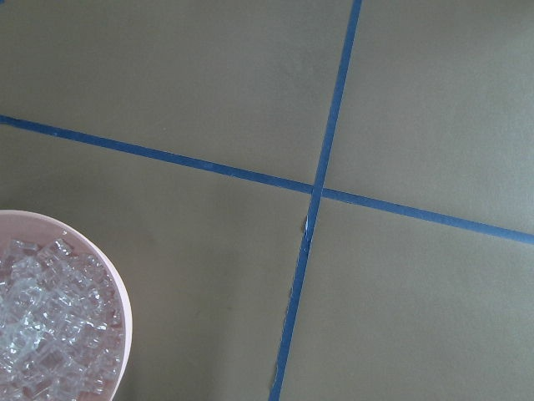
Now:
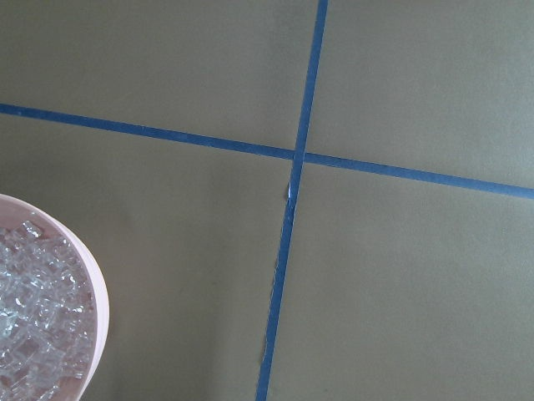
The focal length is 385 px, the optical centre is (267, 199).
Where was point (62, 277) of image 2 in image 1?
[89, 295]
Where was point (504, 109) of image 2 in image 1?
[513, 158]
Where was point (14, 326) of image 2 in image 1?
[42, 340]
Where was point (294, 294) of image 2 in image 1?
[306, 323]
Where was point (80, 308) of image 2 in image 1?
[104, 326]
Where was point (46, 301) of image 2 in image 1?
[72, 317]
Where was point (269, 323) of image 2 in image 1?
[281, 350]
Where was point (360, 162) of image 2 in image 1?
[374, 200]
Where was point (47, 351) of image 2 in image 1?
[68, 365]
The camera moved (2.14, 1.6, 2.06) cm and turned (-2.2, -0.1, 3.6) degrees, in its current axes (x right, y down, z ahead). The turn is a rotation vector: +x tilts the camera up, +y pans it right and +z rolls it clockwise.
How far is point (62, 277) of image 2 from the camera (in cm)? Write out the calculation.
Same point in image 1: (89, 295)
Lens distortion: small
Without the rotation = (89, 295) rotated by (2.2, 0.1, -3.6) degrees = (97, 290)
Disparity in x = 97 - 62 = 35 px
Pixels from centre = 97 - 267 = -170 px
Depth = (focal length * move right - pixels from centre * move ahead) / disparity = (385 * 2.14 - (-170) * 2.06) / 35 = (823.9 - (-350.2)) / 35 = 1174.1 / 35 = 33.5 cm
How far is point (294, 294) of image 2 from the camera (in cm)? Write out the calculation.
Same point in image 1: (306, 323)
Lens distortion: small
Without the rotation = (306, 323) rotated by (2.2, 0.1, -3.6) degrees = (313, 304)
Disparity in x = 313 - 294 = 19 px
Pixels from centre = 313 - 267 = 46 px
Depth = (focal length * move right - pixels from centre * move ahead) / disparity = (385 * 2.14 - 46 * 2.06) / 19 = (823.9 - 94.76) / 19 = 729.14 / 19 = 38.4 cm
